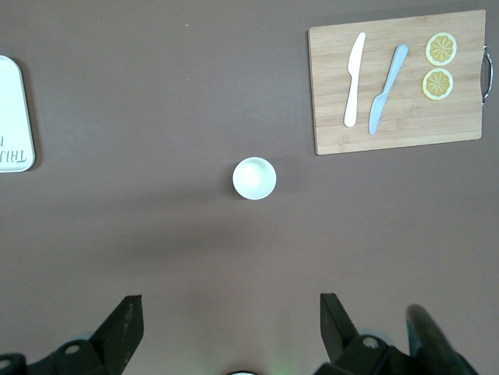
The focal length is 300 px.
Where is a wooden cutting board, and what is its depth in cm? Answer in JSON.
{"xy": [336, 117], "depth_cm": 58.3}
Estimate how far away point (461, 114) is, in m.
0.586
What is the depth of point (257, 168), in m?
0.558
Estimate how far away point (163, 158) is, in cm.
60.6
